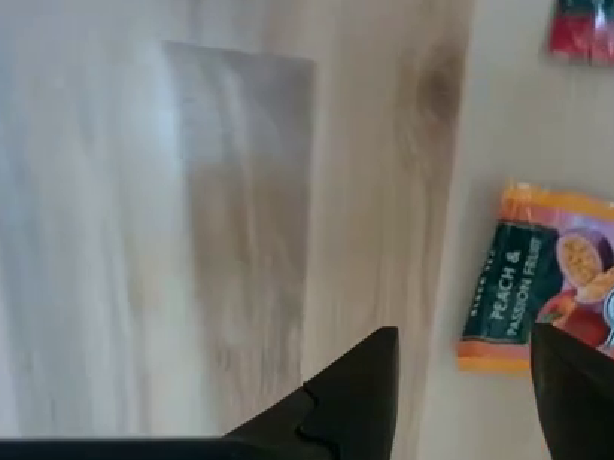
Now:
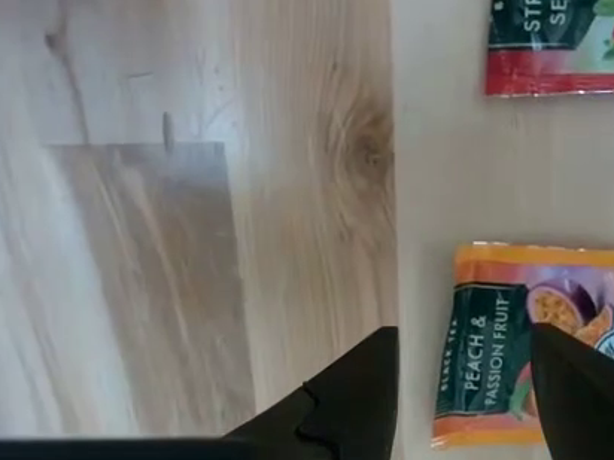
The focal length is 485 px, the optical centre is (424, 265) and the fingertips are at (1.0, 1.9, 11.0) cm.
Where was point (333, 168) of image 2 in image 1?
[408, 98]
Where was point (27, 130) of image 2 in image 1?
[147, 23]
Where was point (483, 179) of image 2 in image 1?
[535, 128]
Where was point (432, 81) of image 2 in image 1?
[505, 33]
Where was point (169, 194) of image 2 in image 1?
[261, 101]
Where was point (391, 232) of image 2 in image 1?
[448, 166]
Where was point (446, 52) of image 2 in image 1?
[521, 9]
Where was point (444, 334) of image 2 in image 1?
[482, 263]
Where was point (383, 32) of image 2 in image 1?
out of view
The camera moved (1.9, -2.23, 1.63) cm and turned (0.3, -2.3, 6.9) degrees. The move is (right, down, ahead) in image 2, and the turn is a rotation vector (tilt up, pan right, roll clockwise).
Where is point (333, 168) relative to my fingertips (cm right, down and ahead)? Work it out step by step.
In image 1: (408, 98)
Lens distortion: small
Corrected for the turn = (408, 98) rotated by (-0.3, 2.3, -6.9) degrees = (408, 103)
Parallax in x = 408 - 333 = 75 px
Pixels from centre = 408 - 424 = -16 px
Depth = (focal length · move right - pixels from centre · move ahead) / parallax = (485 · 1.9 - (-16) · 1.63) / 75 = (921.5 - (-26.08)) / 75 = 947.58 / 75 = 12.6 cm
Right of the camera = (x - centre x) · depth / focal length = (333 - 424) · 12.6 / 485 = -2.4 cm
Down from the camera = (y - centre y) · depth / focal length = (168 - 265) · 12.6 / 485 = -2.5 cm
Offset = (right, down, depth) - fingertips = (-2.4, -2.5, 12.6) - (1.0, 1.9, 11.0) = (-3.4, -4.4, 1.6) cm
Between the fingers? no
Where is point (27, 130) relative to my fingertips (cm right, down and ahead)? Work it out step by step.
In image 1: (147, 23)
Lens distortion: small
Corrected for the turn = (147, 23) rotated by (-0.3, 2.3, -6.9) degrees = (147, 65)
Parallax in x = 147 - 27 = 120 px
Pixels from centre = 147 - 424 = -277 px
Depth = (focal length · move right - pixels from centre · move ahead) / parallax = (485 · 1.9 - (-277) · 1.63) / 120 = (921.5 - (-451.51)) / 120 = 1373.01 / 120 = 11.4 cm
Right of the camera ≈ -9.5 cm
Down from the camera ≈ -3.2 cm
Offset = (right, down, depth) - fingertips = (-9.5, -3.2, 11.4) - (1.0, 1.9, 11.0) = (-10.5, -5.1, 0.4) cm
Between the fingers? no
